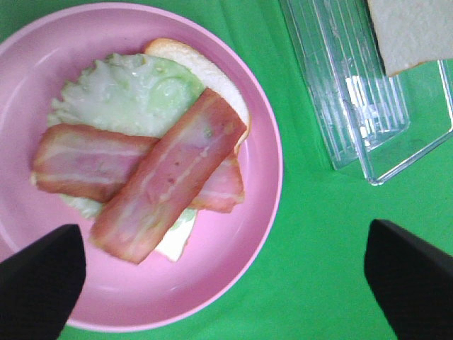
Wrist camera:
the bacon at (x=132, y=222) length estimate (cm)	12
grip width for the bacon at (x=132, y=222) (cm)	4
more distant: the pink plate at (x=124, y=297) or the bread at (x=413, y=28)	bread
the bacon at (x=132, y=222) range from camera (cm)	22
